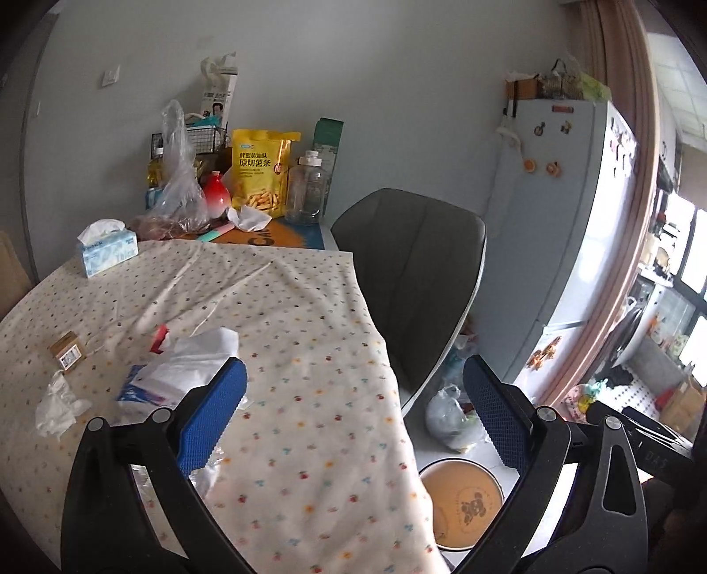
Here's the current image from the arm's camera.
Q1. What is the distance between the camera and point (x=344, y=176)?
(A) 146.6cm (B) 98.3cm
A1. B

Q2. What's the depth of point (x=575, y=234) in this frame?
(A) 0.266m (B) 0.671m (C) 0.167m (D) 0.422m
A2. B

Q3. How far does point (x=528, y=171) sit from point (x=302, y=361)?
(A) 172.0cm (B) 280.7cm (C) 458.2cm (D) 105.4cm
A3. D

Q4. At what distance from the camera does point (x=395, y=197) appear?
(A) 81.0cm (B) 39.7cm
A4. A

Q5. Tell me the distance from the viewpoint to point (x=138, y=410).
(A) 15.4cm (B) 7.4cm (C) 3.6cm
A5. A

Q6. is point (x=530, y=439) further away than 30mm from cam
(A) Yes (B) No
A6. A

